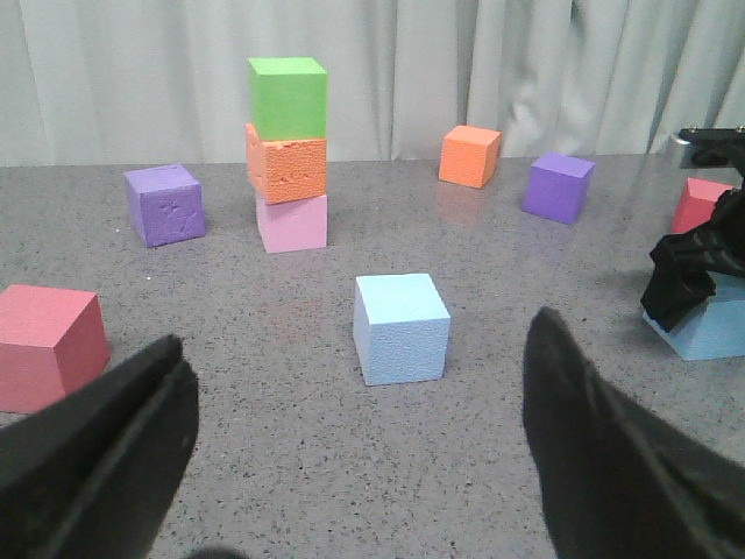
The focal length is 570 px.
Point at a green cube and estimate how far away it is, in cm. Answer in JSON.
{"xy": [288, 86], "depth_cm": 49.6}
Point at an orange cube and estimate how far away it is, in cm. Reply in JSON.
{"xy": [469, 146], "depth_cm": 72.5}
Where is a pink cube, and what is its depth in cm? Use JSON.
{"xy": [291, 226], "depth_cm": 56.8}
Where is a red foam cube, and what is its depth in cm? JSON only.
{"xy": [700, 195], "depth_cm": 62.0}
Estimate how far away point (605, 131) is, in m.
0.88
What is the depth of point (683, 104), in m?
0.87
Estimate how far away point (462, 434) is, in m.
0.39
